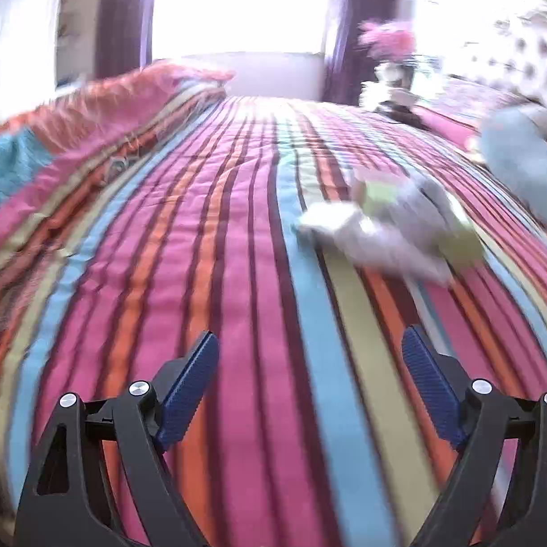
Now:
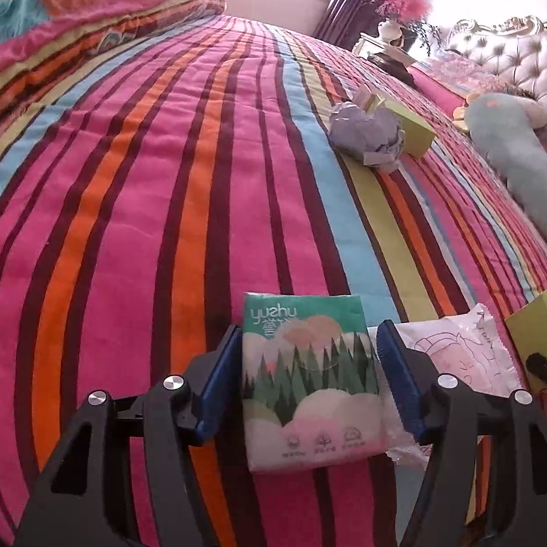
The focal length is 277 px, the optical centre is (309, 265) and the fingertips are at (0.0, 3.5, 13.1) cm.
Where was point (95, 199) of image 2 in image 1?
[120, 359]
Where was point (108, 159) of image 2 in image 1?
[124, 319]
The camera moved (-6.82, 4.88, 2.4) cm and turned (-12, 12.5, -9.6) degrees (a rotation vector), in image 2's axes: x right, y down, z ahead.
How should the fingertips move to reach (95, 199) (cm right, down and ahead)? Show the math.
Same point in image 1: (120, 359)
Lens distortion: too large to triangulate
Depth ≈ 11.9 cm
Right of the camera ≈ -12.2 cm
Down from the camera ≈ -3.7 cm
From the fingertips = (right, down, depth) - fingertips = (-12.2, -3.7, 11.9) - (0.0, 3.5, 13.1) = (-12.2, -7.2, -1.2) cm
Between the fingers? no
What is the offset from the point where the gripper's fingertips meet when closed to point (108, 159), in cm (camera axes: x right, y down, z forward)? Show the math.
Same point in image 1: (124, 319)
Lens distortion: large, but it has little effect on this depth
Without the rotation = (124, 319) rotated by (12, -12.5, 9.6) degrees = (19, 222)
Parallax in x = 19 - 108 = -89 px
Pixels from centre = 19 - 309 = -290 px
Depth = (focal length · move right - pixels from centre · move ahead) / parallax = (277 · (-6.82) - (-290) · 2.4) / (-89) = (-1889.14 - (-696)) / (-89) = -1193.14 / (-89) = 13.4 cm
Right of the camera ≈ -13.0 cm
Down from the camera ≈ -6.9 cm
From the fingertips = (right, down, depth) - fingertips = (-13.0, -6.9, 13.4) - (0.0, 3.5, 13.1) = (-13.0, -10.4, 0.3) cm
Between the fingers? no
